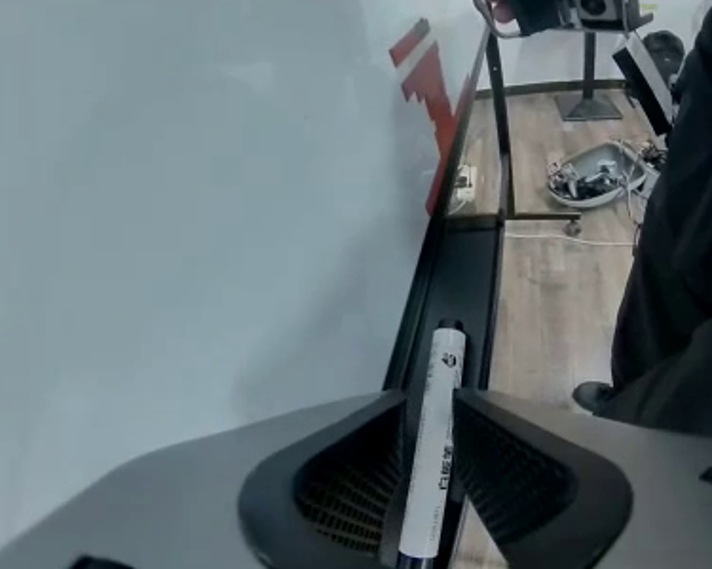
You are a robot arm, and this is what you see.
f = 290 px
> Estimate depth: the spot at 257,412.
~0.081 meters
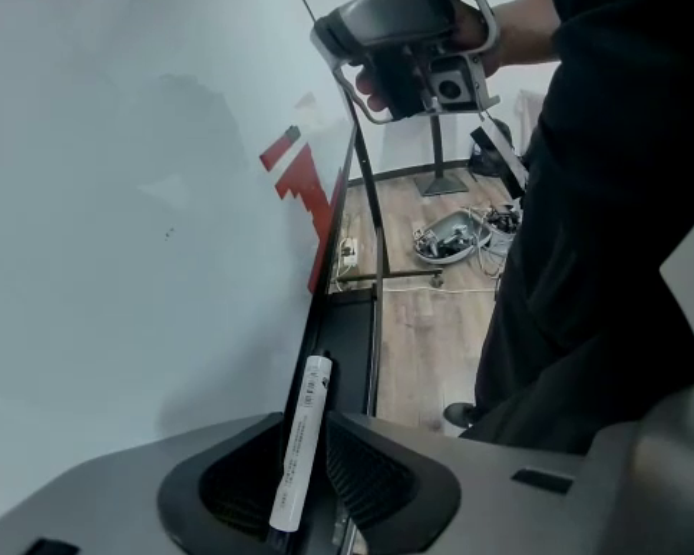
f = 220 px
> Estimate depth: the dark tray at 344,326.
~0.150 meters
